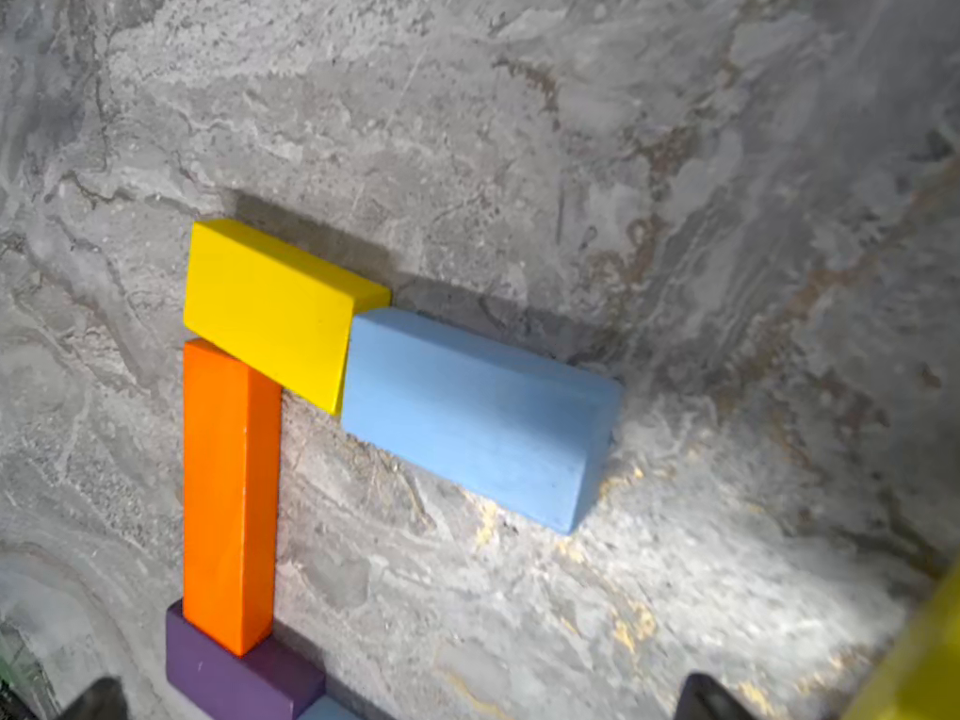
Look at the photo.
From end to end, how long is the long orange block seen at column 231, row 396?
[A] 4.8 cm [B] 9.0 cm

B

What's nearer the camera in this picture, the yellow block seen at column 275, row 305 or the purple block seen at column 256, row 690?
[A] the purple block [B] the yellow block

B

